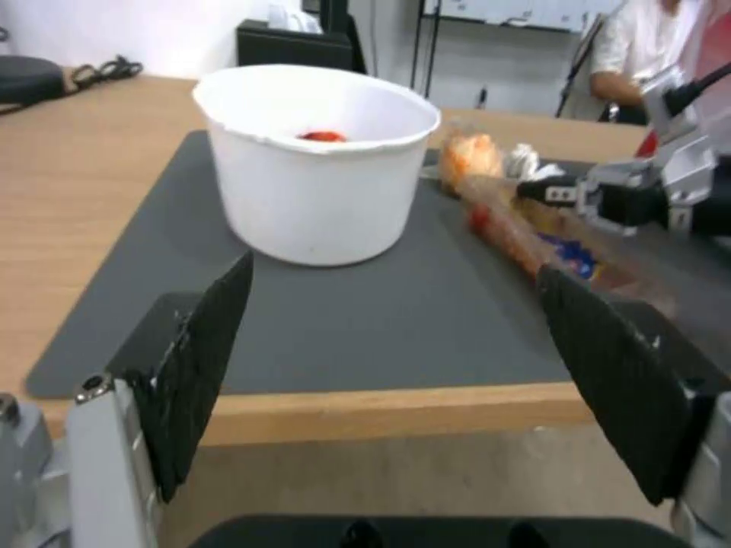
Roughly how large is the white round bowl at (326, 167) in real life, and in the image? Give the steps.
True size ≈ 18.2 cm
Edge pixels: (212, 151), (417, 181)
Size in the image = √((417 - 212)² + (181 - 151)²) = 207 px
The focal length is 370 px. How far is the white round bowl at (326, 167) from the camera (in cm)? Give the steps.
Depth = focal length × true size / size in the image = 370 × 18.2 / 207 = 32.5 cm
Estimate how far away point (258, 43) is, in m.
0.631
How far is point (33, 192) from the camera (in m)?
0.383
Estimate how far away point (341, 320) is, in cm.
30.0
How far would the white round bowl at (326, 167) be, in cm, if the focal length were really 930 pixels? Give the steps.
Depth = focal length × true size / size in the image = 930 × 18.2 / 207 = 81.8 cm
